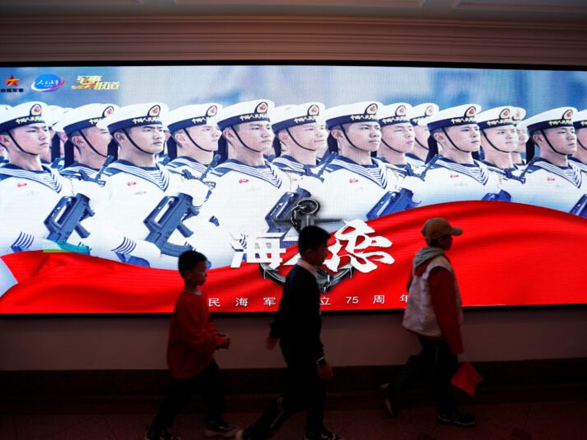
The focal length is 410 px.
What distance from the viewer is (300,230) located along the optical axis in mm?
3246

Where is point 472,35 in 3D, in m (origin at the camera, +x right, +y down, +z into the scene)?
(1.49, -1.53, 3.40)

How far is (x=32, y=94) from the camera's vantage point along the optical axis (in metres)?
3.26

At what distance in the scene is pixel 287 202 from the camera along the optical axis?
3.25 m

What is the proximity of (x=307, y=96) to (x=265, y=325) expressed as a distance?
1854mm

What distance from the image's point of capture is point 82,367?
335cm

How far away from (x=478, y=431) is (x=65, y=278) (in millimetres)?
3265

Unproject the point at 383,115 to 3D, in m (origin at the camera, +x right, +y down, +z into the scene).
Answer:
(0.71, -0.83, 3.26)

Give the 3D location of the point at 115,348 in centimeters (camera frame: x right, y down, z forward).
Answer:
(-142, 103, 335)

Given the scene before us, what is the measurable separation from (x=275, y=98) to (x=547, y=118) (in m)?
2.22

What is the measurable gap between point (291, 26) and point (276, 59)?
0.98ft

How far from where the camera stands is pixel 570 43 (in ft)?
11.3

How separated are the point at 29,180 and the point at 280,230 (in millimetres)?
1985

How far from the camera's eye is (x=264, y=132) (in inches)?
128

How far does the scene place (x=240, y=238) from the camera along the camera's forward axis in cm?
326

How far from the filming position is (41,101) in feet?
10.7

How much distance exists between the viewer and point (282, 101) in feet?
10.7

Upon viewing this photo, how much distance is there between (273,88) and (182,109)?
73 centimetres
